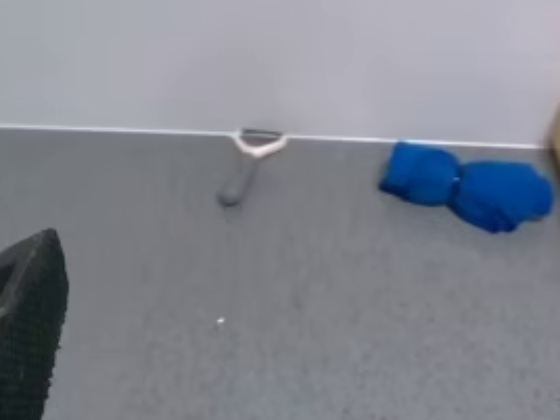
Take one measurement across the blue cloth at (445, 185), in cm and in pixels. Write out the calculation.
Actual size ≈ 17.1 cm
Endpoints: (384, 175), (551, 205)
Apparent size = √((551 - 384)² + (205 - 175)²) = 170 px
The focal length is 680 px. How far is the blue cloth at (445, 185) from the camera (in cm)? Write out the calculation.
Distance = focal length · actual size / apparent size = 680 · 17.1 / 170 = 68.4 cm
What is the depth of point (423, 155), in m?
0.710
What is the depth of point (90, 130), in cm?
84.9
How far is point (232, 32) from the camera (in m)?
0.747
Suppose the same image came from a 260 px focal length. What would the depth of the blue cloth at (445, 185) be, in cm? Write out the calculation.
Distance = focal length · actual size / apparent size = 260 · 17.1 / 170 = 26.2 cm
